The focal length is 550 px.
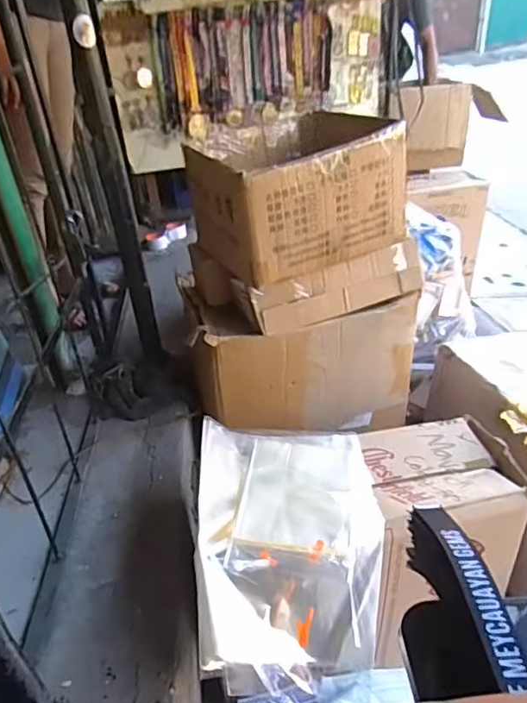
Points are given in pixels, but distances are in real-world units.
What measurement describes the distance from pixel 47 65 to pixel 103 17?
679 millimetres

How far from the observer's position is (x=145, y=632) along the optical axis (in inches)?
30.41

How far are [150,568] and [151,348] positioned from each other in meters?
0.644

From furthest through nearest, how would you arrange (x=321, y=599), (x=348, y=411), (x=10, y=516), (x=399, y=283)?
(x=348, y=411), (x=399, y=283), (x=10, y=516), (x=321, y=599)

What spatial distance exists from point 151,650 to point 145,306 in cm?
80.7

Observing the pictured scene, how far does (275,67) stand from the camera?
84.77 inches

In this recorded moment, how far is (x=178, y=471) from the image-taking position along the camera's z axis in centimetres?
108.9

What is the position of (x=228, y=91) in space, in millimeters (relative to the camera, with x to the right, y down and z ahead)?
(-136, -959, 2183)

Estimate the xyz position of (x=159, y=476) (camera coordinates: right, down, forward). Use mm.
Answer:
(-213, 257, 1077)

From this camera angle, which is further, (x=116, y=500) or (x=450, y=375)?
(x=450, y=375)

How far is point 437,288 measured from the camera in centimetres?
151.4

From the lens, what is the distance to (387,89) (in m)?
2.277

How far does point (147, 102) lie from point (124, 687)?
203.2cm

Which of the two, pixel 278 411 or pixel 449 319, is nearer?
pixel 278 411

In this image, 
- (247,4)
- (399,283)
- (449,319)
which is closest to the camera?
(399,283)

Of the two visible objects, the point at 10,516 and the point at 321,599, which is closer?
the point at 321,599

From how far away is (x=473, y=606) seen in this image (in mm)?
371

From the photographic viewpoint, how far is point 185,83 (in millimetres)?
2143

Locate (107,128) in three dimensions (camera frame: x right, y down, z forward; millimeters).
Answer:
(-315, -437, 1139)

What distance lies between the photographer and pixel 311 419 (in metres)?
1.263

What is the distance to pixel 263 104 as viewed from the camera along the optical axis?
2.209 metres

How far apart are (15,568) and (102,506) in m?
0.189

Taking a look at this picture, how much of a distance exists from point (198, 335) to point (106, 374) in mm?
359
